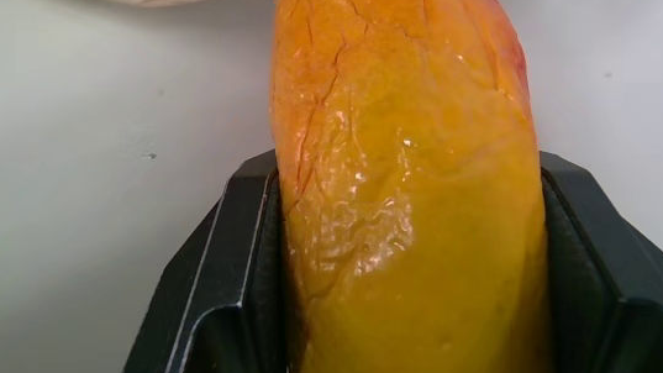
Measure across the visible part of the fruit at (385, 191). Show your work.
True span: about 3.6 cm
Edges: (282, 200), (538, 180)
Apparent span = sqrt((538 - 282)^2 + (200 - 180)^2) = 257 px
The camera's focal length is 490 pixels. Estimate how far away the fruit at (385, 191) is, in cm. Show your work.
Depth = focal length * true span / apparent span = 490 * 3.6 / 257 = 6.9 cm
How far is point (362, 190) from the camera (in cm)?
6.2
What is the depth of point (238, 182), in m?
0.074
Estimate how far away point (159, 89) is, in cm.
11.9
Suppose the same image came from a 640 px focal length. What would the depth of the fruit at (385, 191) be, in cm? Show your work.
Depth = focal length * true span / apparent span = 640 * 3.6 / 257 = 9.0 cm
